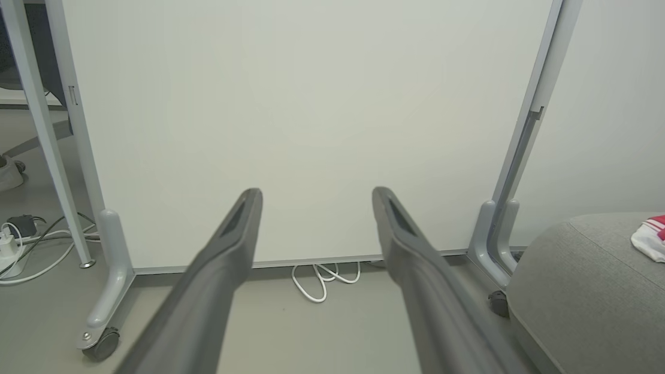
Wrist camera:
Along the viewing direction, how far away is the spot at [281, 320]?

approx. 71.8 centimetres

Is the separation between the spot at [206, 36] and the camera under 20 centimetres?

no

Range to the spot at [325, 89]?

approx. 61.5 centimetres

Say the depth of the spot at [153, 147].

approx. 60.3 centimetres

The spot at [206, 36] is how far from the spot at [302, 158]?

approx. 30.7 centimetres

